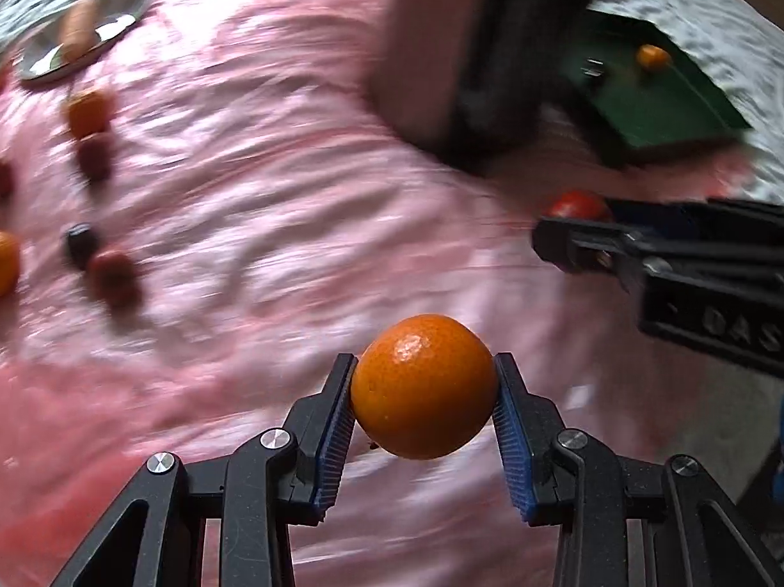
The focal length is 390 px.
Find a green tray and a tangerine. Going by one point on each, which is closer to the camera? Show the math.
Green tray: pixel (672, 113), depth ≈ 35.6 cm
Tangerine: pixel (424, 384), depth ≈ 9.1 cm
Depths: 9.1 < 35.6
Closer to the camera: tangerine
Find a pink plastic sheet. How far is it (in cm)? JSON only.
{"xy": [278, 220], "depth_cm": 20.1}
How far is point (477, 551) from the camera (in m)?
0.131
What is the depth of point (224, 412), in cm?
14.5
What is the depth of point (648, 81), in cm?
37.7
